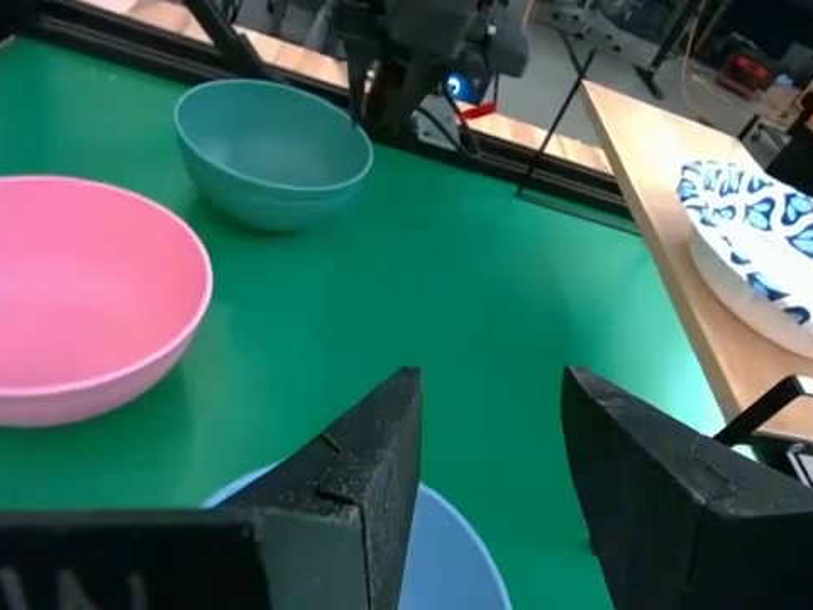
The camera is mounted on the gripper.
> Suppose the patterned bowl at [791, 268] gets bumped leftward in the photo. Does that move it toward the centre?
Yes
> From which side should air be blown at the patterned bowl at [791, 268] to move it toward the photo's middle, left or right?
Right
